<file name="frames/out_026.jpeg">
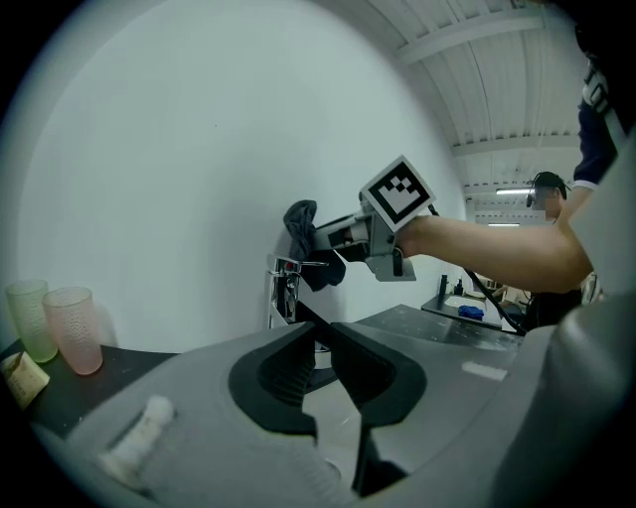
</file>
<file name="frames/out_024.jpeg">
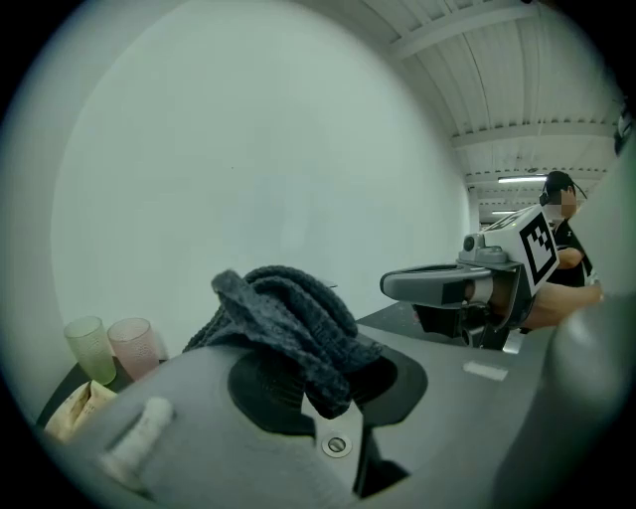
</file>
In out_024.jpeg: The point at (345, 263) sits 42 cm from the camera.
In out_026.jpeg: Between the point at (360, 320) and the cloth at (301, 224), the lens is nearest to the cloth at (301, 224).
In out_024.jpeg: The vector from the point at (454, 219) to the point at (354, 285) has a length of 180 cm.
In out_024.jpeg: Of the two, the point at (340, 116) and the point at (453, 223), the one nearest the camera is the point at (340, 116).
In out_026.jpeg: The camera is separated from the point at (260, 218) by 24 cm.
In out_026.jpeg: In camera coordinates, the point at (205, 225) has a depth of 19 cm.
